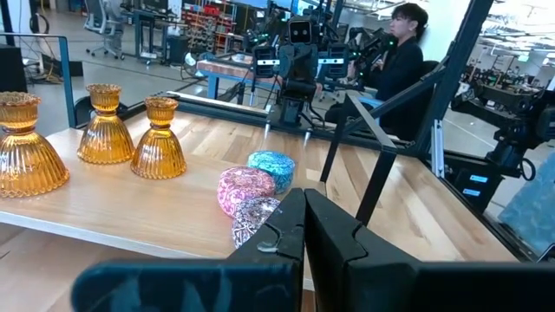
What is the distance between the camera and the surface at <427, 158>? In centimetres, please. 76 centimetres.
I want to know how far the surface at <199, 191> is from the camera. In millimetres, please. 351 millimetres.
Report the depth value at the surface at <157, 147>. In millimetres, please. 360 millimetres.
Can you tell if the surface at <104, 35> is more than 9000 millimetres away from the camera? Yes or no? No.
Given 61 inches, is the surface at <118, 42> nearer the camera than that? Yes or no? No.
